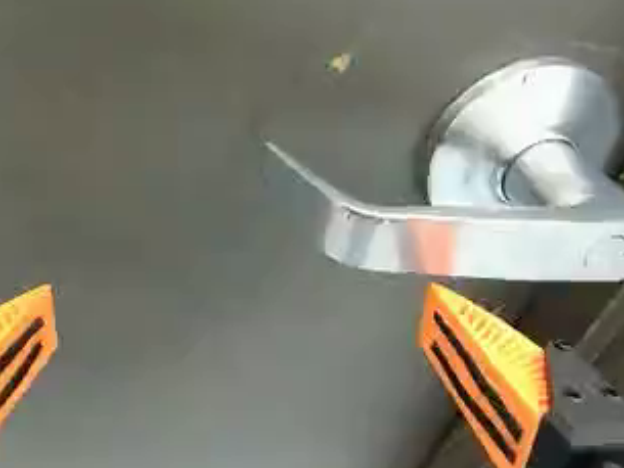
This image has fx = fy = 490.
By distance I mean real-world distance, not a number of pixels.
straight-line distance the point at (x=117, y=260) to the point at (x=76, y=350): 6 cm
farther item, the point at (x=117, y=260) vs the point at (x=9, y=319): the point at (x=117, y=260)
viewer distance to the point at (x=3, y=180): 18 cm
true distance the point at (x=9, y=319) to the point at (x=66, y=160): 7 cm
farthest of the point at (x=471, y=229) and the point at (x=76, y=350): the point at (x=76, y=350)
depth of the point at (x=399, y=154): 22 cm
the point at (x=66, y=160) distance from lens: 18 cm
